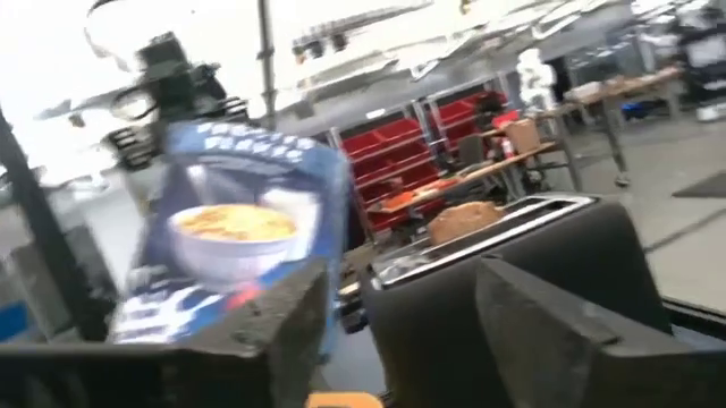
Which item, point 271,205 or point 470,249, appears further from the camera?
point 470,249

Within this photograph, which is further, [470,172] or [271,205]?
[470,172]

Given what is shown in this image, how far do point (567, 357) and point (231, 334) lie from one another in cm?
5.8

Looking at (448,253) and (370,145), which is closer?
(448,253)

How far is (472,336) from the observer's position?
272mm

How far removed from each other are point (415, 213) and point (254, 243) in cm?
331.3

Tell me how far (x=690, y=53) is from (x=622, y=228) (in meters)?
6.13

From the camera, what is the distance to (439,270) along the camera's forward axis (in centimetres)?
28.4

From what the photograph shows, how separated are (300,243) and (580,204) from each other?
0.767 ft

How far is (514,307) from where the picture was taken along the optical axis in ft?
0.27

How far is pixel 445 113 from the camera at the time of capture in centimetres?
472.0

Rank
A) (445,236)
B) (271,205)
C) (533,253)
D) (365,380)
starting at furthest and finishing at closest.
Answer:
(365,380) → (445,236) → (533,253) → (271,205)

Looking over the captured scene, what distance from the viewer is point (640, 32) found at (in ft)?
15.74

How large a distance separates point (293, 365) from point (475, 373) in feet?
0.80

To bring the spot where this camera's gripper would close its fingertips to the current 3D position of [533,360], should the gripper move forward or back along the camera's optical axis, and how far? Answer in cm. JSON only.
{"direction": "back", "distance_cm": 3.5}

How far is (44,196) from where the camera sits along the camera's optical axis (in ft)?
2.11

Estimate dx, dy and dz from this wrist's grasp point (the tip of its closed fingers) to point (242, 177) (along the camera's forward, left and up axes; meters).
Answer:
(0.130, 0.090, 0.038)

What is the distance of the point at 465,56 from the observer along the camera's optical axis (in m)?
4.94

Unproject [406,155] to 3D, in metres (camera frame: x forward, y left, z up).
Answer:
(4.371, -0.506, 0.608)

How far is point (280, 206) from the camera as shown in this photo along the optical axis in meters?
0.24

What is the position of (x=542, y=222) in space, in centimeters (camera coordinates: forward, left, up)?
(29.8, -14.6, -1.3)

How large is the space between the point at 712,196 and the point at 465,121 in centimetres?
265.8

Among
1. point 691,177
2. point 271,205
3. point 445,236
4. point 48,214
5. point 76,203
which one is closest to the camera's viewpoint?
point 271,205

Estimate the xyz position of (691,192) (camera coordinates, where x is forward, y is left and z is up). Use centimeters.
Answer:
(270.4, -244.6, 11.1)

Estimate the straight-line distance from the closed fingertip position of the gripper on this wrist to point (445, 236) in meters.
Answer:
0.26

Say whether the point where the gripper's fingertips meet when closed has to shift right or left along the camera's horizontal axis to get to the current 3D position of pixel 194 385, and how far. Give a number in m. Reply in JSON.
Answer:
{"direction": "left", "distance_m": 0.028}

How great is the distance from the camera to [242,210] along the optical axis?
0.766 feet
